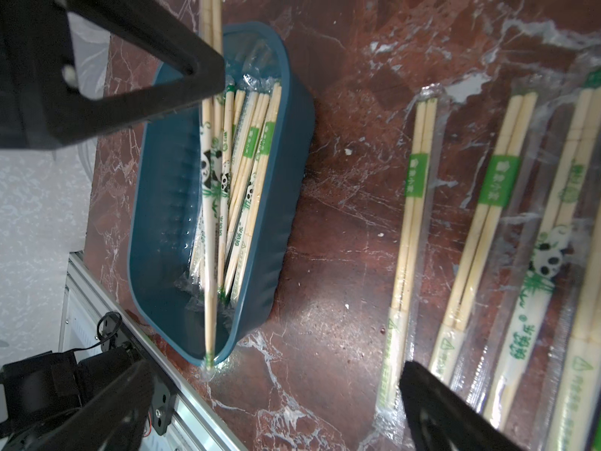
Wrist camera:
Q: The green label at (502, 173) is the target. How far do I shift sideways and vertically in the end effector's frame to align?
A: Right: 126 millimeters, up: 50 millimeters.
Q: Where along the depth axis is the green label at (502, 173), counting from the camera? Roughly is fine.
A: 142 millimeters.
